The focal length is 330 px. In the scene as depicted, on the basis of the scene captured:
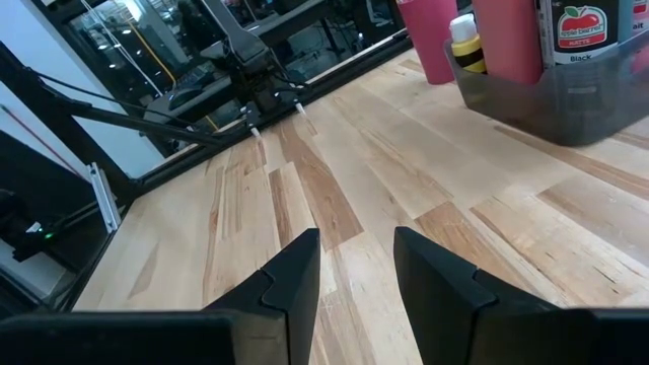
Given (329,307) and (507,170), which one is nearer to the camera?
(329,307)

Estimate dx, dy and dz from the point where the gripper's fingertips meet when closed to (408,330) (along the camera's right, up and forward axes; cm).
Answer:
(4.1, -8.2, 11.6)

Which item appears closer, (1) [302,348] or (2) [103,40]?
(1) [302,348]

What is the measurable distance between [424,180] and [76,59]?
13.321 feet

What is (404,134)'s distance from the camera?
0.439 meters

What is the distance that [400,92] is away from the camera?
1.820 ft

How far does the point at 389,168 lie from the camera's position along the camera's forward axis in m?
0.390

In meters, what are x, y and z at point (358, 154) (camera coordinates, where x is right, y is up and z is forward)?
(0.035, 0.041, 0.449)

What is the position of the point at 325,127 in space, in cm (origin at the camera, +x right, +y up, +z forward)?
(-1.3, 10.0, 57.6)

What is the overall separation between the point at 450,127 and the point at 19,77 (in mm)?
726

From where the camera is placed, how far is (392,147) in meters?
0.425

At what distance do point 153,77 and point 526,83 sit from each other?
13.186 feet

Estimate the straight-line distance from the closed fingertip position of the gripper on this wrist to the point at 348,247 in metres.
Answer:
0.209

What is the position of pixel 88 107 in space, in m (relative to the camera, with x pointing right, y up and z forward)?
(-0.473, 0.148, 0.630)

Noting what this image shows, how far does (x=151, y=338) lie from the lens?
35 mm

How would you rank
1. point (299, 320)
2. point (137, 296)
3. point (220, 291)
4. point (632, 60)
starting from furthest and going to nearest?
1. point (137, 296)
2. point (220, 291)
3. point (632, 60)
4. point (299, 320)

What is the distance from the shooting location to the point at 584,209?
0.239 meters

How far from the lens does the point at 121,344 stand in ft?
0.115

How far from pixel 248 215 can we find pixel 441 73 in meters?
0.353

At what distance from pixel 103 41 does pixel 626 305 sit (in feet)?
13.859

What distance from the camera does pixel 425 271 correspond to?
7.8 centimetres

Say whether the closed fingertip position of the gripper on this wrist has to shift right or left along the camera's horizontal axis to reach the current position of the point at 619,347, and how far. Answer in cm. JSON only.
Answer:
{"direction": "right", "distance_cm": 2.1}

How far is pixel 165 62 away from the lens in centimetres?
353.3

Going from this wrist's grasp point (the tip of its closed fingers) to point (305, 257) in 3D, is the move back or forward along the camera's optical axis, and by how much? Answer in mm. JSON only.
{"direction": "back", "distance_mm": 28}

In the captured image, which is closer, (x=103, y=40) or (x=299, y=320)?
(x=299, y=320)

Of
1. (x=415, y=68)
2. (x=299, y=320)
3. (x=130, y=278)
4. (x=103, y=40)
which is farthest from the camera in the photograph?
(x=103, y=40)

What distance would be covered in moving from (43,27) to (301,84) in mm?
3647
